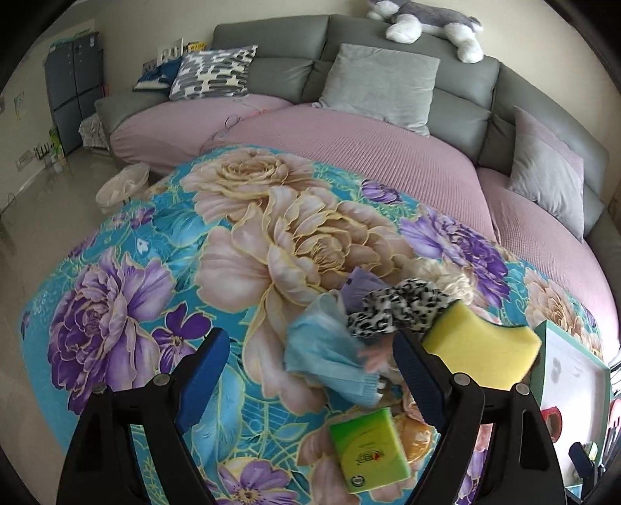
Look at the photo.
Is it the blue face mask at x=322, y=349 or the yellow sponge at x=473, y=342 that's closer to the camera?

The yellow sponge.

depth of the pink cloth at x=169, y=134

About 62.2 centimeters.

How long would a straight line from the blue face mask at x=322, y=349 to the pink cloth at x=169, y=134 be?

About 84.3 centimeters.

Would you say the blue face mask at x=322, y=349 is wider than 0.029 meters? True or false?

True.

